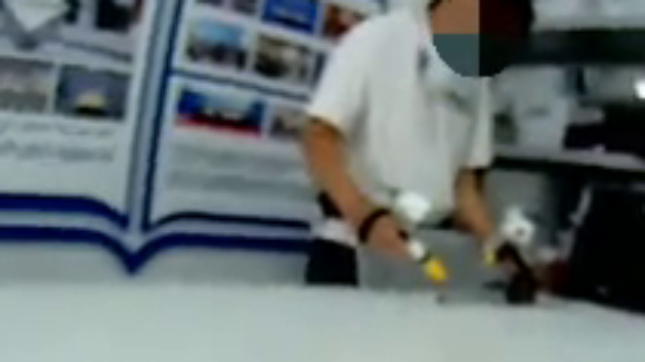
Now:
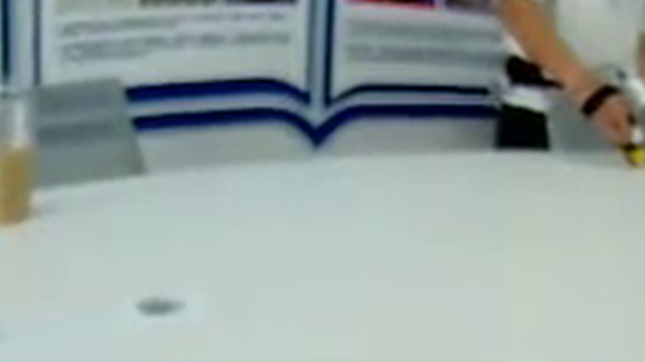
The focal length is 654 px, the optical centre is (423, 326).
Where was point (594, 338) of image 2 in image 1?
out of view
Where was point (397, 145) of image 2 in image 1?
[210, 276]
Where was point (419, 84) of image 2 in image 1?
[238, 214]
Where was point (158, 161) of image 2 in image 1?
out of view
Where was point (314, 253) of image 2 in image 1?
out of view
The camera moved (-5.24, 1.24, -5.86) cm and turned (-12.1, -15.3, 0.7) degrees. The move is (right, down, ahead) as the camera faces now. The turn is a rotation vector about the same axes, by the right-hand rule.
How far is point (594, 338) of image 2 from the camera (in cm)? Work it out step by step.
Same point in image 1: out of view, so can't triangulate
Estimated depth ≈ 46.8 cm
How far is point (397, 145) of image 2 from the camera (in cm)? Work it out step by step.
Same point in image 1: (210, 276)
Lens distortion: too large to triangulate
Estimated depth ≈ 250.8 cm
